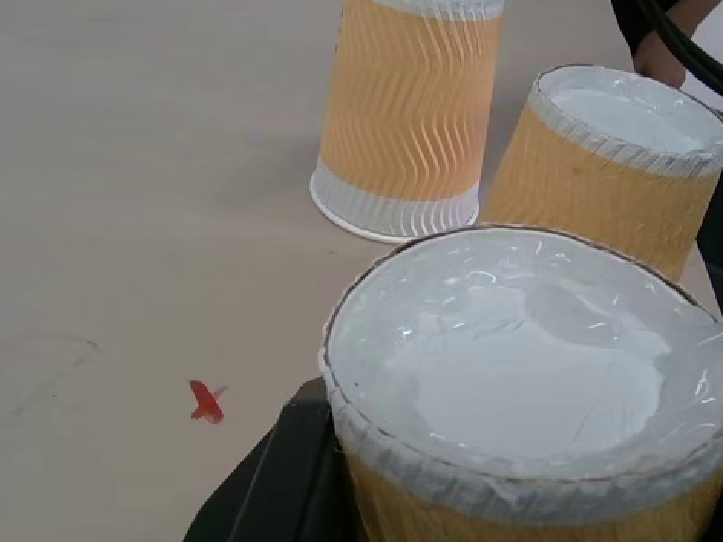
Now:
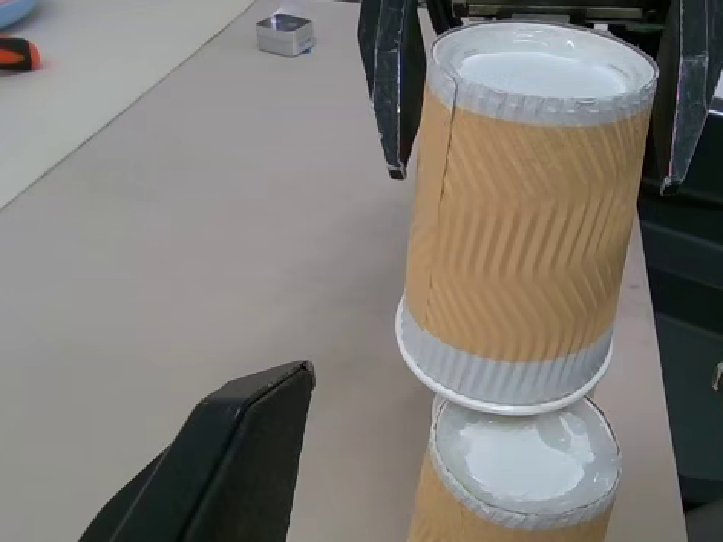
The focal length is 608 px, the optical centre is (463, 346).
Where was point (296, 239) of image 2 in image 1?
[262, 117]
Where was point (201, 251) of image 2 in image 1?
[136, 113]
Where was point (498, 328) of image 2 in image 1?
moved
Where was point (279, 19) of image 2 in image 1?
out of view
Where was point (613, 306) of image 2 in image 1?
moved
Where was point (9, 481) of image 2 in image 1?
out of view
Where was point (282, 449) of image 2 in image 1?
on the gripper
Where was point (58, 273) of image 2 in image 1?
out of view
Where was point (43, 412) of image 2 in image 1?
out of view
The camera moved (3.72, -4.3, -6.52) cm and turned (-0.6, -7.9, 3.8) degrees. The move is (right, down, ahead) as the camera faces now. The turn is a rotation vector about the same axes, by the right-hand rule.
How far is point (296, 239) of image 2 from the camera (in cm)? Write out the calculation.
Match in image 1: (262, 117)
Lens distortion: small
Corrected for the turn = (262, 117) rotated by (0.6, 7.9, -3.8) degrees = (337, 129)
Disparity in y = 129 - 239 = -110 px
Pixels from centre = 129 - 346 = -217 px
Depth = (focal length * move down - pixels from centre * move ahead) / disparity = (608 * (-4.3) - (-217) * (-6.52)) / (-110) = (-2614.4 - 1414.84) / (-110) = -4029.24 / (-110) = 36.6 cm
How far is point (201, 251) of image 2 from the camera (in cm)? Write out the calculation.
Match in image 1: (136, 113)
Lens distortion: small
Corrected for the turn = (136, 113) rotated by (0.6, 7.9, -3.8) degrees = (223, 139)
Disparity in y = 139 - 251 = -112 px
Pixels from centre = 139 - 346 = -207 px
Depth = (focal length * move down - pixels from centre * move ahead) / disparity = (608 * (-4.3) - (-207) * (-6.52)) / (-112) = (-2614.4 - 1349.64) / (-112) = -3964.04 / (-112) = 35.4 cm
